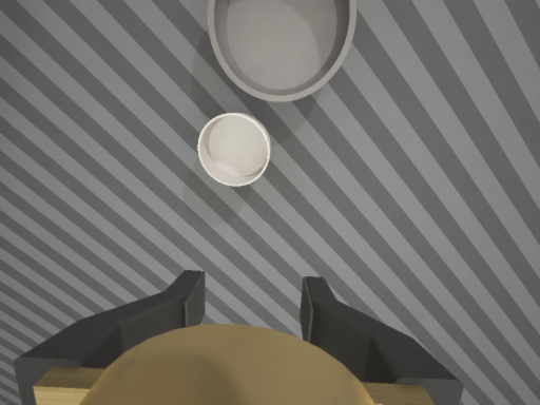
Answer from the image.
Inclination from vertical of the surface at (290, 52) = 90 deg
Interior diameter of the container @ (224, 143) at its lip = 4.9 centimetres
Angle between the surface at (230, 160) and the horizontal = 0 deg
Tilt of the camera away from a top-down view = 22 deg
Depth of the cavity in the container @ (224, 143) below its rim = 2.2 centimetres
